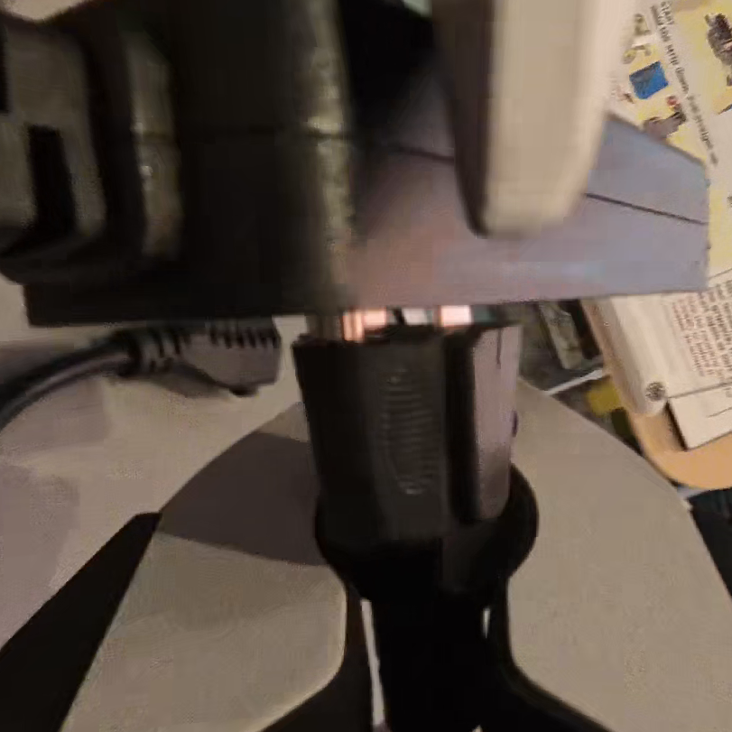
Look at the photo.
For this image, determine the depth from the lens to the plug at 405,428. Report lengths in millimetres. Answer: 75 millimetres
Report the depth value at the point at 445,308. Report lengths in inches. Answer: 3.0 inches
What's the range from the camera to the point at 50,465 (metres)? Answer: 0.215 metres
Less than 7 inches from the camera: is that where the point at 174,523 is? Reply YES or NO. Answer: YES
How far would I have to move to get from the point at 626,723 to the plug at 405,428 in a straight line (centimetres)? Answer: 3.5 centimetres
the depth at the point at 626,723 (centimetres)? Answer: 6.3 centimetres
